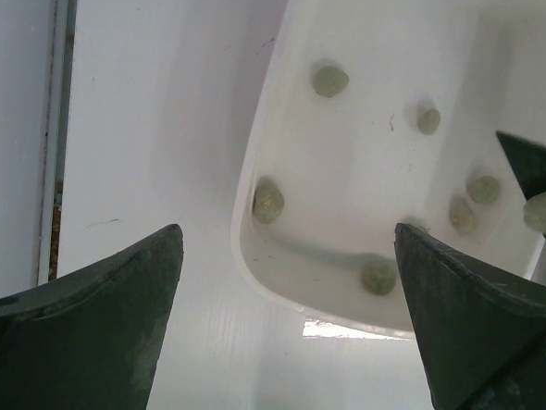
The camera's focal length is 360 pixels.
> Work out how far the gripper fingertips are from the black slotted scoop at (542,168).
7.2 inches
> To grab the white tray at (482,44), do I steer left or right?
right
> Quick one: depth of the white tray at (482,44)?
14.8 inches
